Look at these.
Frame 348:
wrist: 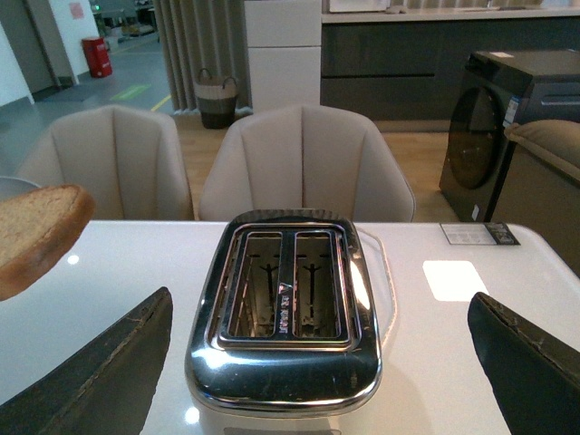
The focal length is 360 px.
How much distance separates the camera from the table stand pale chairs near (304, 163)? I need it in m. 0.911 m.
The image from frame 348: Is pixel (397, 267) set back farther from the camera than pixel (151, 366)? Yes.
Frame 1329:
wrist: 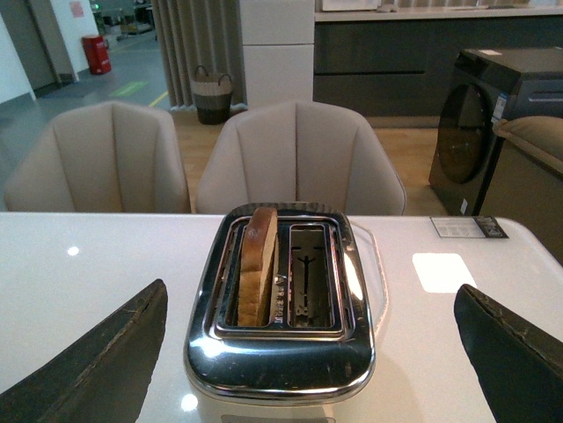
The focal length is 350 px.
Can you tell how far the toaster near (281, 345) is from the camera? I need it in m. 0.270 m.
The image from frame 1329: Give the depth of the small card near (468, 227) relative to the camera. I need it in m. 0.724 m.
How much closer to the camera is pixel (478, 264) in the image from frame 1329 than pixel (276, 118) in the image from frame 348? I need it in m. 0.232 m.
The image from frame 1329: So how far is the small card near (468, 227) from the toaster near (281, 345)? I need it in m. 0.602 m.
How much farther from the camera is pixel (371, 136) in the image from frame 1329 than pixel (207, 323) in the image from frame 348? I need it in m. 0.578 m.
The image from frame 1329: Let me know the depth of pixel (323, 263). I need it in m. 0.402 m.
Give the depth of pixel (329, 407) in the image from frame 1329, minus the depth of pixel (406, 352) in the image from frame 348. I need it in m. -0.234 m.
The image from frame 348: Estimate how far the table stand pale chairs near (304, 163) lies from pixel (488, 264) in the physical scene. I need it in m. 0.471 m.
